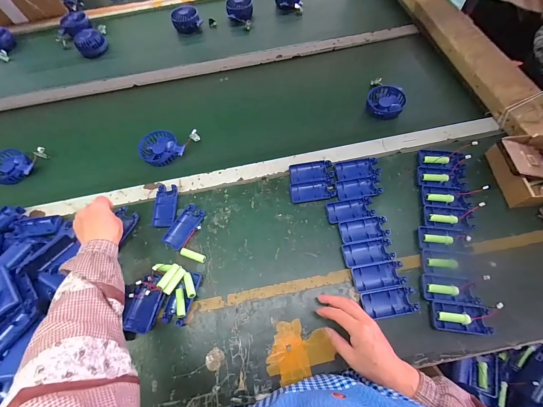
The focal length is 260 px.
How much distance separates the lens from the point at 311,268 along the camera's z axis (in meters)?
0.49

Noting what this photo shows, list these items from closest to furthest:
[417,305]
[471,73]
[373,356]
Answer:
[373,356] → [417,305] → [471,73]

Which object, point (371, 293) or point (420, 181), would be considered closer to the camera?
point (371, 293)

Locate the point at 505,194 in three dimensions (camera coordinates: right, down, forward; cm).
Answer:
(47.3, -1.8, 52.2)

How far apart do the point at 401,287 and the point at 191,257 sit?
0.39 m

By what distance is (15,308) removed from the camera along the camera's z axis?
1.408 feet

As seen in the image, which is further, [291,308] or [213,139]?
[213,139]

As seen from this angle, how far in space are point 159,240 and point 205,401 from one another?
0.30 m

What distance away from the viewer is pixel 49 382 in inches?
10.43

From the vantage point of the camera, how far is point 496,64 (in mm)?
606

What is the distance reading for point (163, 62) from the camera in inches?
33.96

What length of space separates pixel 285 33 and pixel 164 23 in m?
0.40

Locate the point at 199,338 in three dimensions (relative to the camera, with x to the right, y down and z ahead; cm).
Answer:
(-12.6, 23.7, 45.7)

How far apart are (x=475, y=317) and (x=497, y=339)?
0.134 feet

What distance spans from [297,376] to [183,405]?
18.9 centimetres

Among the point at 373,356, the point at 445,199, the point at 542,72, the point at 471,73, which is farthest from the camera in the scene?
the point at 542,72

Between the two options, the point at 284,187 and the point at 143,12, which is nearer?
the point at 284,187

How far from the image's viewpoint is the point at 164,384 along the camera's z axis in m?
0.43

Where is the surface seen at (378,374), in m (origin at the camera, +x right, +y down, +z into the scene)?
(0.143, 0.228, 0.345)

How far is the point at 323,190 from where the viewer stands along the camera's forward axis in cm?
55.0

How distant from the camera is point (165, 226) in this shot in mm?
539

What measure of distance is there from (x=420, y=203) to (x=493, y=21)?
132.8cm

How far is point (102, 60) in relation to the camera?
0.83 m
